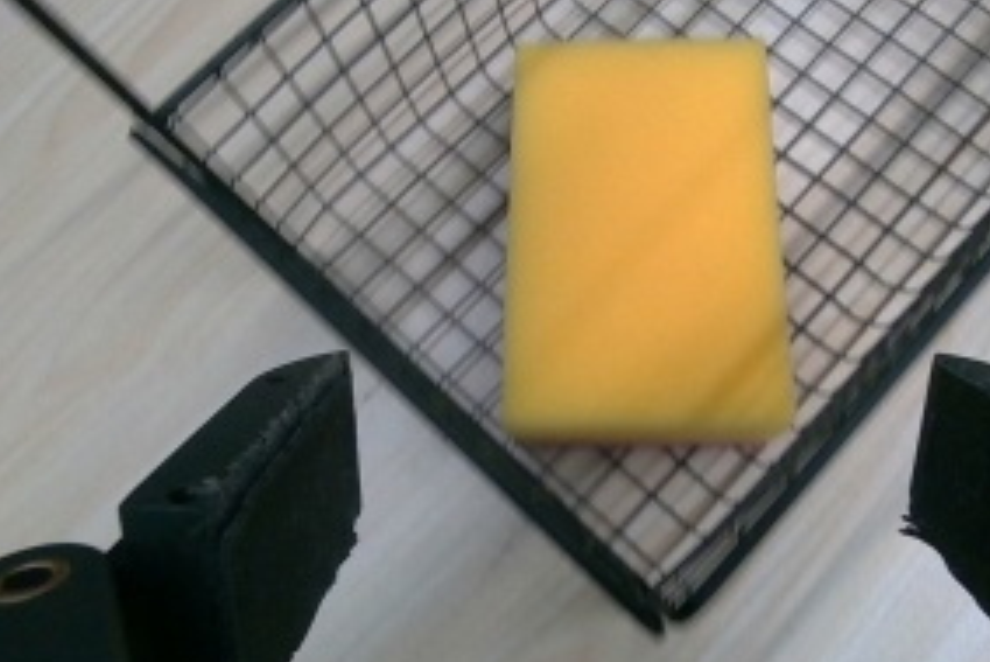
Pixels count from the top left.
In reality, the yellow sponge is 0.066 metres wide.
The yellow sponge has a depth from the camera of 0.188 metres.
